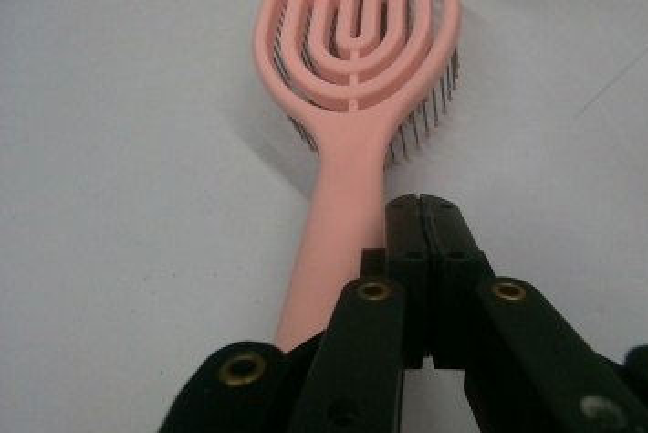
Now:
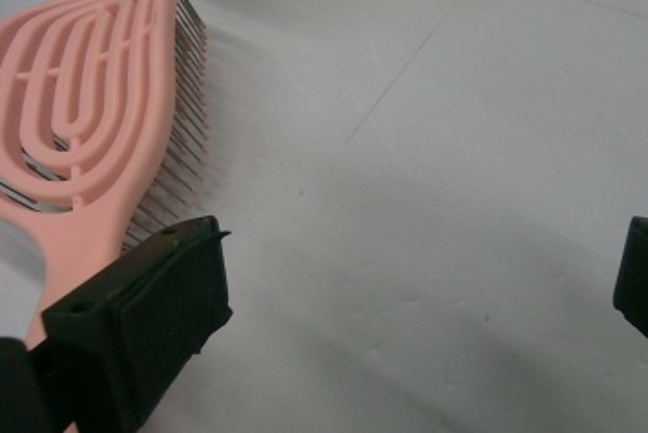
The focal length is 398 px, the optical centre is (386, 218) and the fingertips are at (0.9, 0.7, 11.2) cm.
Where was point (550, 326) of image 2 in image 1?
out of view
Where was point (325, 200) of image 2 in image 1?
[551, 163]
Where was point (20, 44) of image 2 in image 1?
out of view
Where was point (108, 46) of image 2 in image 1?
out of view
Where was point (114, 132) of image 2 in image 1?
[396, 51]
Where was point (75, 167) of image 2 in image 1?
[354, 75]
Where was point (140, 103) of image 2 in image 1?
[427, 29]
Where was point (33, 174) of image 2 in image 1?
[315, 74]
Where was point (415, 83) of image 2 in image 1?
[645, 77]
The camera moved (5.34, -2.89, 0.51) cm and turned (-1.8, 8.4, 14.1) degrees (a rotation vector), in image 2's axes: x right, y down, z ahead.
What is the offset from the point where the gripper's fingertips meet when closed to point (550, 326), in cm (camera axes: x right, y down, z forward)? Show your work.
In image 1: out of view, so can't triangulate
Depth ≈ 12.3 cm
Right of the camera = (x − centre x) × depth / focal length = (550 − 386) × 12.3 / 398 = 5.1 cm
Down from the camera = (y − centre y) × depth / focal length = (326 − 218) × 12.3 / 398 = 3.3 cm
From the fingertips = (right, down, depth) − fingertips = (5.1, 3.3, 12.3) − (0.9, 0.7, 11.2) = (4.2, 2.6, 1.1) cm
Is that point where the fingertips would close? no
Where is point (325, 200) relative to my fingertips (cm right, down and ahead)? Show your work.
In image 1: (551, 163)
Lens distortion: small
Without the rotation = (551, 163) rotated by (1.8, -8.4, -14.1) degrees = (469, 123)
Parallax in x = 469 − 325 = 144 px
Pixels from centre = 469 − 386 = 83 px
Depth = (focal length × move right − pixels from centre × move ahead) / parallax = (398 × 5.34 − 83 × 0.51) / 144 = (2125.32 − 42.33) / 144 = 2082.99 / 144 = 14.5 cm
Right of the camera = (x − centre x) × depth / focal length = (325 − 386) × 14.5 / 398 = -2.2 cm
Down from the camera = (y − centre y) × depth / focal length = (200 − 218) × 14.5 / 398 = -0.7 cm
From the fingertips = (right, down, depth) − fingertips = (-2.2, -0.7, 14.5) − (0.9, 0.7, 11.2) = (-3.1, -1.4, 3.3) cm
Is that point where the fingertips would close? no
